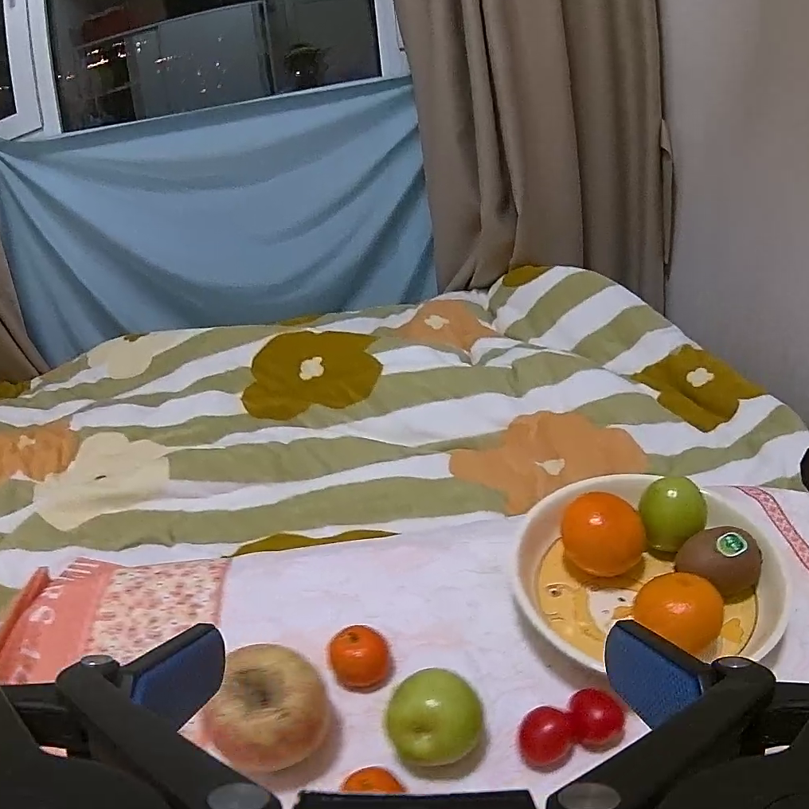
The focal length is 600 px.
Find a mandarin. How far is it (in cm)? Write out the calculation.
Position in the image: (359, 654)
Edge pixels: (348, 627), (372, 690)
Size in the image = sqrt((372 - 348)**2 + (690 - 627)**2) = 67 px
Real size ~ 4.2 cm
Distance = focal length * real size / size in the image = 600 * 4.2 / 67 = 37.6 cm
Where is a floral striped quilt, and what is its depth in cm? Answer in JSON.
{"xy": [306, 417], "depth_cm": 96.1}
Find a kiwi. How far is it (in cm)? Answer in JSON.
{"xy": [719, 562], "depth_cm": 35.7}
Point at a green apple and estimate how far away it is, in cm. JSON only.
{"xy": [672, 514], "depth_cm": 39.6}
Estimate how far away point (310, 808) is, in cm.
6.0
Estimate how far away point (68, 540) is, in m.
0.79
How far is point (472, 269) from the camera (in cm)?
134.8
